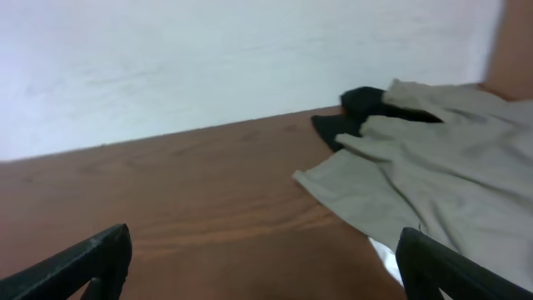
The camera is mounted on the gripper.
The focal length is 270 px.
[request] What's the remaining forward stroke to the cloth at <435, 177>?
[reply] About 18.6 cm
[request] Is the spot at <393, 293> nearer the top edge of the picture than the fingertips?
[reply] No
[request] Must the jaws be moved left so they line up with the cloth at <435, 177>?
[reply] No
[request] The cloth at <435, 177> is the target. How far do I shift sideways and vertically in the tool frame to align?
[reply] Right by 18.9 cm, then down by 8.1 cm
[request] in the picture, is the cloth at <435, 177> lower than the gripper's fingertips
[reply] No
